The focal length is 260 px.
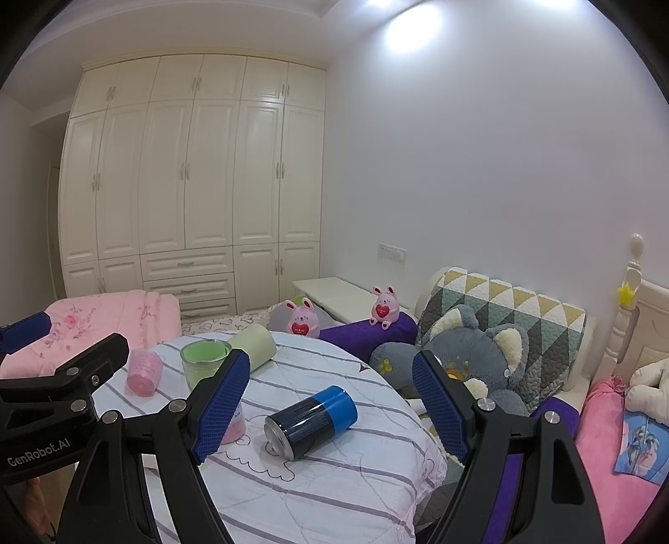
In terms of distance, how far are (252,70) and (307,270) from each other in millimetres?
1941

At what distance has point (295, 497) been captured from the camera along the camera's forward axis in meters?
0.212

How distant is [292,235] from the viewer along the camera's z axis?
7.176ft

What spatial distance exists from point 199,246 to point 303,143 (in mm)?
1236

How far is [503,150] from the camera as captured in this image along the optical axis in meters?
0.800

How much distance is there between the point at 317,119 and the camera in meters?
1.995

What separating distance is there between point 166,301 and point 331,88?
2200mm

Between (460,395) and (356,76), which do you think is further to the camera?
(356,76)

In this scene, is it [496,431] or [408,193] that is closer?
[496,431]

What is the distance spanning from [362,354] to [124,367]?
2.477 feet

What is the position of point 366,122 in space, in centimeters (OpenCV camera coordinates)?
(26.3, -115.3, 153.9)

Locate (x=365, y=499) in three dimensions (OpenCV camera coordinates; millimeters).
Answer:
(40, 233, 211)

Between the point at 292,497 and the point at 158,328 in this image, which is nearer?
the point at 292,497

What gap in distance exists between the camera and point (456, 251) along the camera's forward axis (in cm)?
111.9

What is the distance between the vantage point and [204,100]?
1.488 metres

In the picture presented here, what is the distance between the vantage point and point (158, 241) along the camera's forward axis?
64.86 inches

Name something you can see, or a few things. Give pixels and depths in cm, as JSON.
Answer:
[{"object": "quilted cushion", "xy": [514, 318], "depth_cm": 70.9}, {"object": "grey plush cat", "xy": [473, 356], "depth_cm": 68.8}, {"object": "purple bolster", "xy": [364, 333], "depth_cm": 94.0}]

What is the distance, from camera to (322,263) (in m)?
2.311
